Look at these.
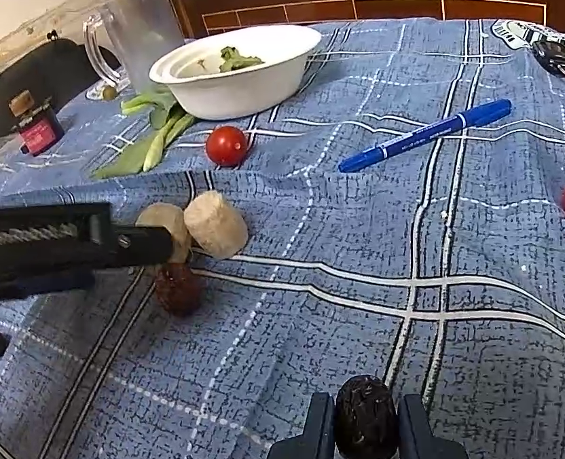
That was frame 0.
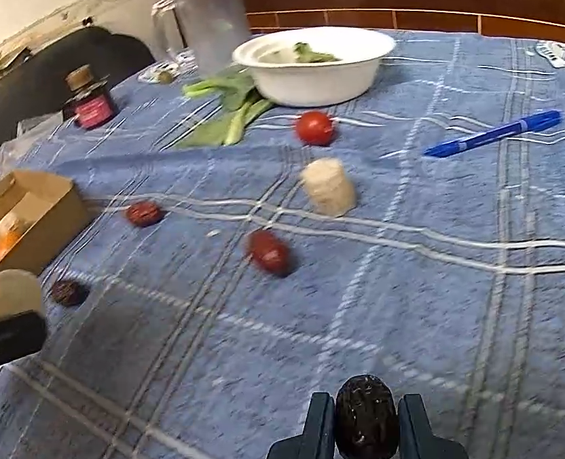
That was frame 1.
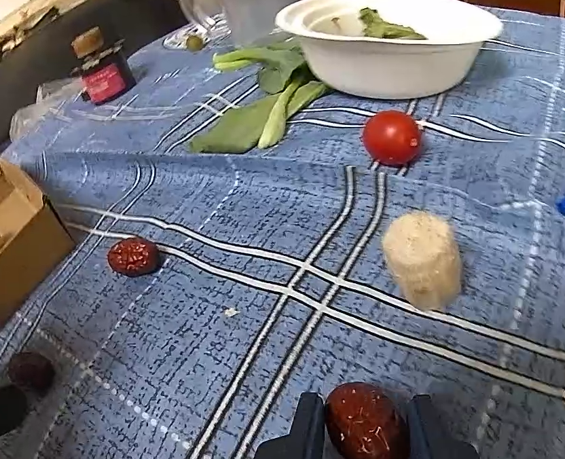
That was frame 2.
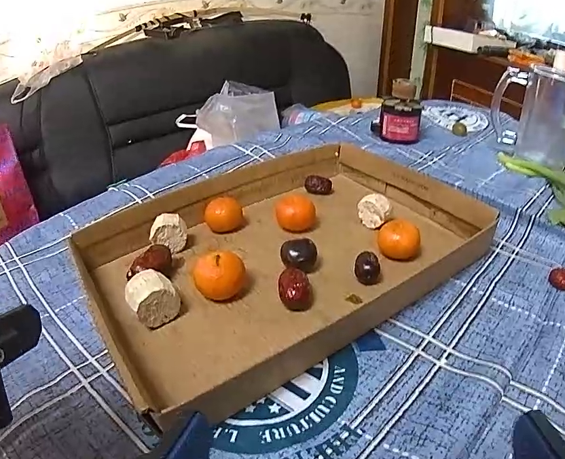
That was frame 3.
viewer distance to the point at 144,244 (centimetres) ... 36
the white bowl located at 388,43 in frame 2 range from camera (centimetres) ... 21
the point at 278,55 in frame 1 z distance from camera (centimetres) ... 42
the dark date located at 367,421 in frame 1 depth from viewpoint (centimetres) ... 11
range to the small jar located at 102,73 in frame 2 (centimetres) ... 43
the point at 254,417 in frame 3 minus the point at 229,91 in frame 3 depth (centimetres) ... -84
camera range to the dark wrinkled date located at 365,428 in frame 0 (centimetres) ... 11
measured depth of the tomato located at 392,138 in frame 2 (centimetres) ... 20
